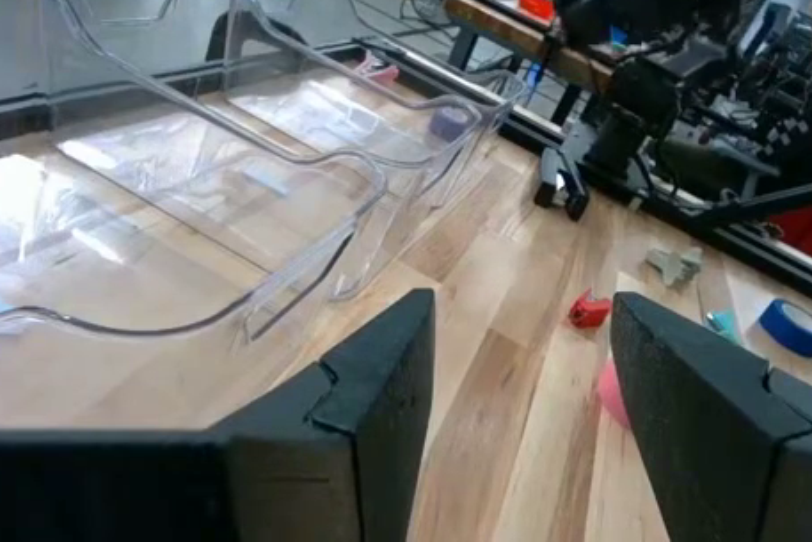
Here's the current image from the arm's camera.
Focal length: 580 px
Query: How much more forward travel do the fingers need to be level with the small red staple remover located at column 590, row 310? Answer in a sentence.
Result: The gripper's remaining advance to be level with the small red staple remover located at column 590, row 310 is 304 millimeters.
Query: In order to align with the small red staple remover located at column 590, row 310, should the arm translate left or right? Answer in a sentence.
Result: The lateral correction needed for the small red staple remover located at column 590, row 310 is to the right.
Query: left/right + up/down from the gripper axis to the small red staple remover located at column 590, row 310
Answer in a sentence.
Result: Aligning the claw with the small red staple remover located at column 590, row 310 in the gripper's own frame takes 79 millimeters right and 159 millimeters down.
